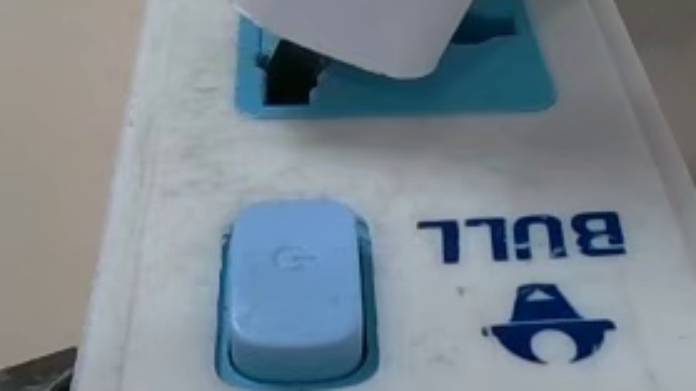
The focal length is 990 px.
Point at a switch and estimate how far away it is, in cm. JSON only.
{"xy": [293, 272], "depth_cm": 7.8}
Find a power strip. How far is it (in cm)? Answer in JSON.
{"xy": [425, 384], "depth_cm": 7.4}
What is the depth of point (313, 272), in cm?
7.8
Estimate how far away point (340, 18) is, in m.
0.086
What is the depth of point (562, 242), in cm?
8.4
